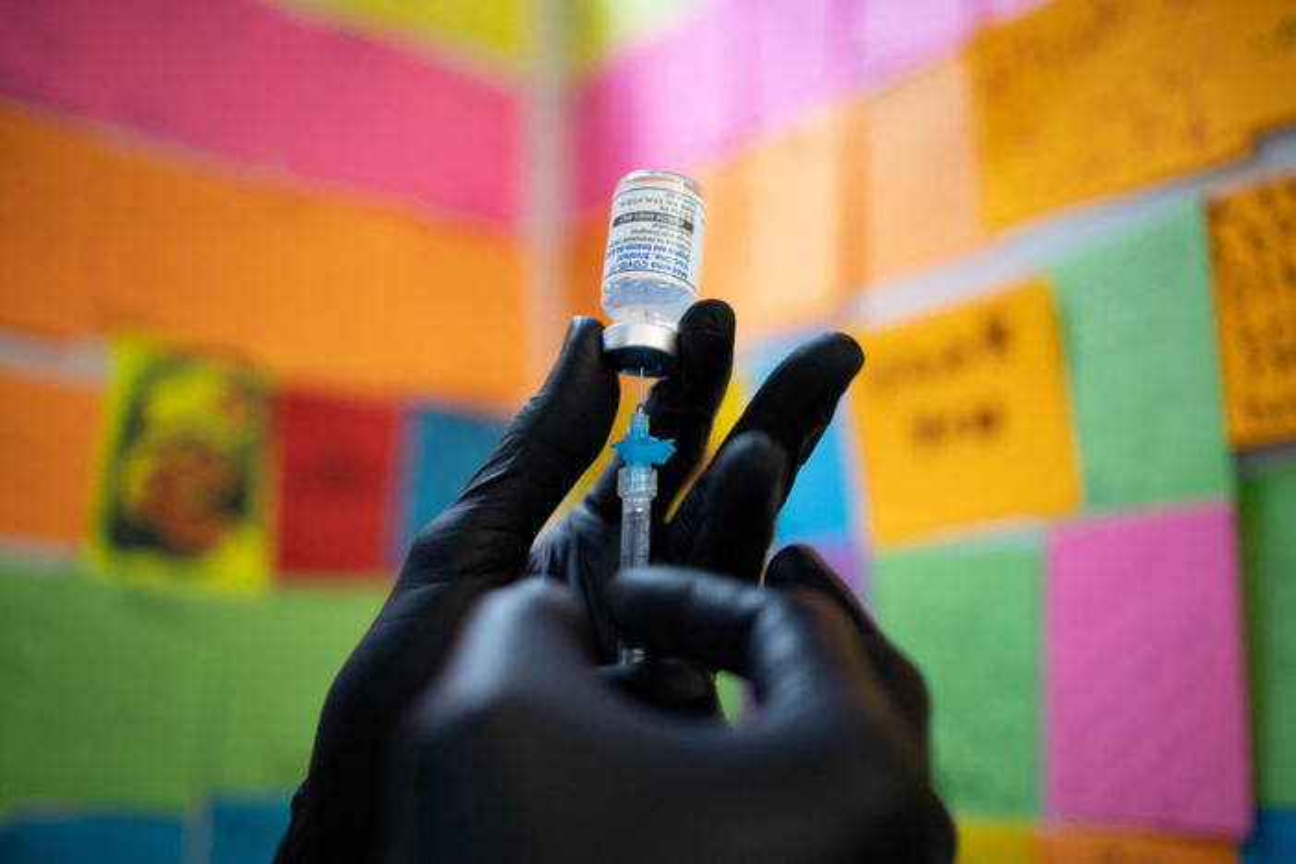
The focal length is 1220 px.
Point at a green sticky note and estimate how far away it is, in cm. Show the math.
Location: (1143, 362)
Opposite edges: (1136, 229), (1154, 499)
Apparent size = sqrt((1154 - 1136)^2 + (499 - 229)^2) = 271 px
Real size ≈ 7.5 cm
Depth = focal length * real size / apparent size = 1220 * 7.5 / 271 = 33.8 cm
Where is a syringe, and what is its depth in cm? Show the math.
Location: (639, 493)
Opposite edges: (628, 660), (643, 379)
Apparent size = sqrt((643 - 628)^2 + (660 - 379)^2) = 281 px
Real size ≈ 6.3 cm
Depth = focal length * real size / apparent size = 1220 * 6.3 / 281 = 27.4 cm
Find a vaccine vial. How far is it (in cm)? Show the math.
Location: (650, 268)
Opposite edges: (637, 372), (663, 172)
Apparent size = sqrt((663 - 637)^2 + (372 - 172)^2) = 202 px
Real size ≈ 4.5 cm
Depth = focal length * real size / apparent size = 1220 * 4.5 / 202 = 27.2 cm
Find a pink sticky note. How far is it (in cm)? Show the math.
Location: (1149, 674)
Opposite edges: (1141, 516), (1156, 826)
Apparent size = sqrt((1156 - 1141)^2 + (826 - 516)^2) = 310 px
Real size ≈ 8.3 cm
Depth = focal length * real size / apparent size = 1220 * 8.3 / 310 = 32.7 cm
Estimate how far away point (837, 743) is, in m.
0.19
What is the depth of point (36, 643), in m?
0.39
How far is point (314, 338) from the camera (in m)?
0.46
